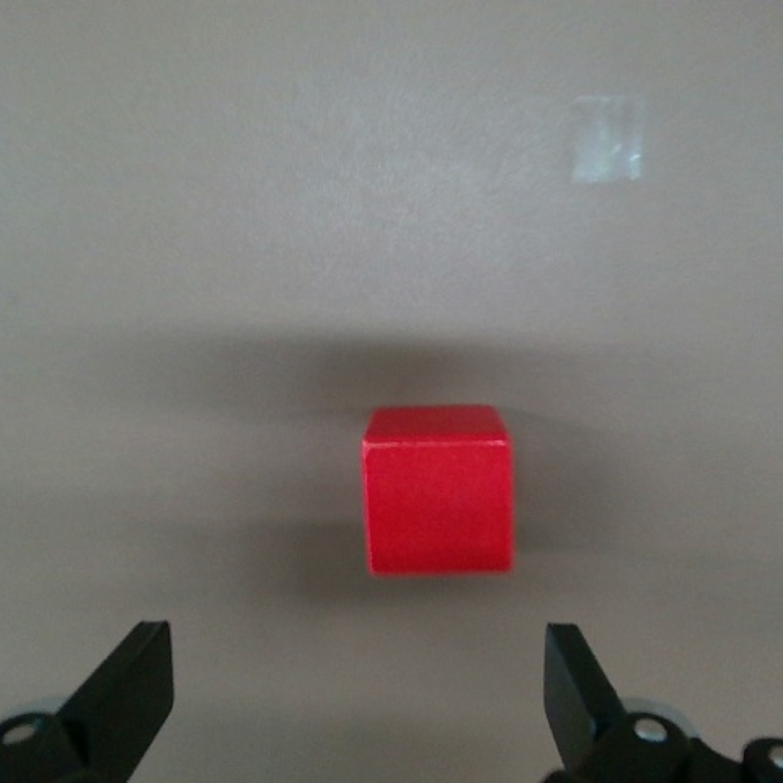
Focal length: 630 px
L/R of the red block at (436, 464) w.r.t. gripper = right
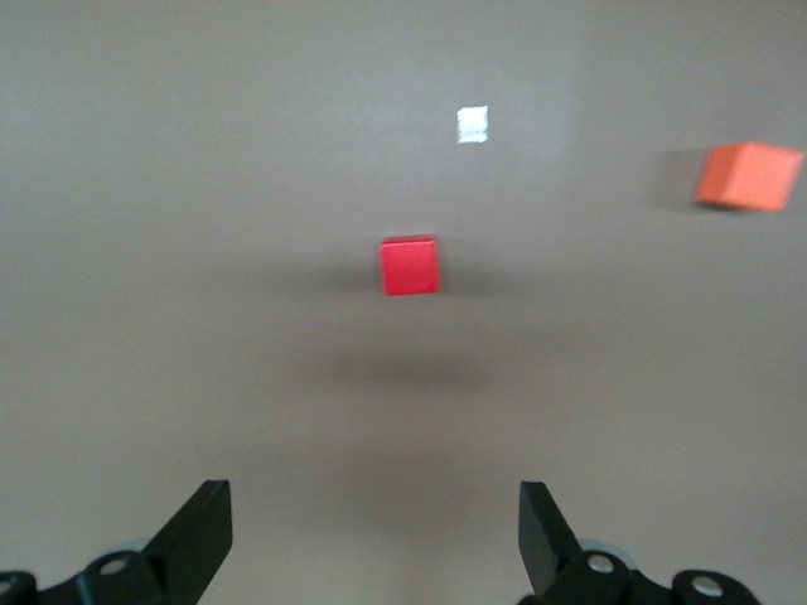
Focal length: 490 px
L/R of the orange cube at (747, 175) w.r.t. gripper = right
